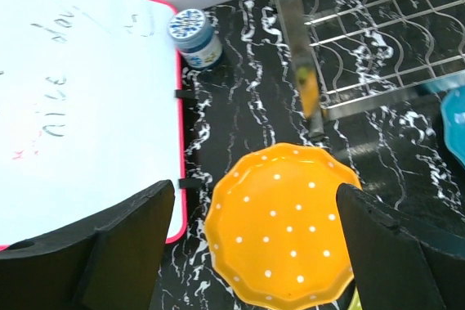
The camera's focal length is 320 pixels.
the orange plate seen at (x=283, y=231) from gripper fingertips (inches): 10
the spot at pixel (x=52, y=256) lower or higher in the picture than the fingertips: lower
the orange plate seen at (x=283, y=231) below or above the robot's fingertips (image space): below
